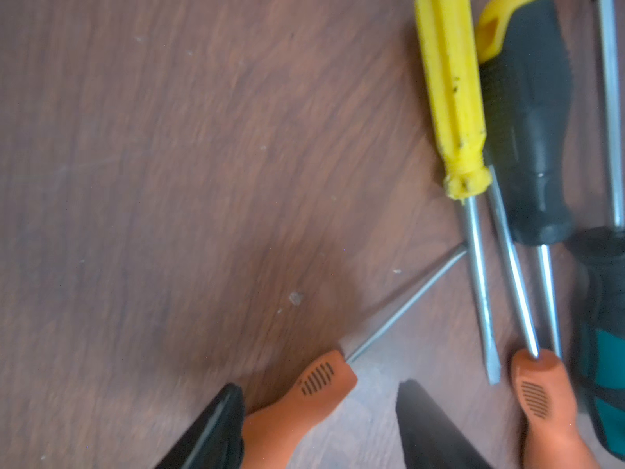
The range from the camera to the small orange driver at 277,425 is 3.9 inches.
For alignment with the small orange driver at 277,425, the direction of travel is left.
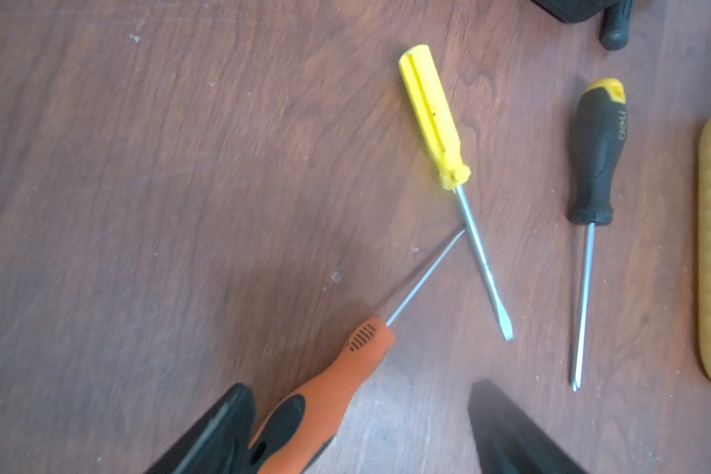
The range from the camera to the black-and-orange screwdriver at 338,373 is 4.9 inches.
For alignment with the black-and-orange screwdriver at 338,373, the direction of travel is left.
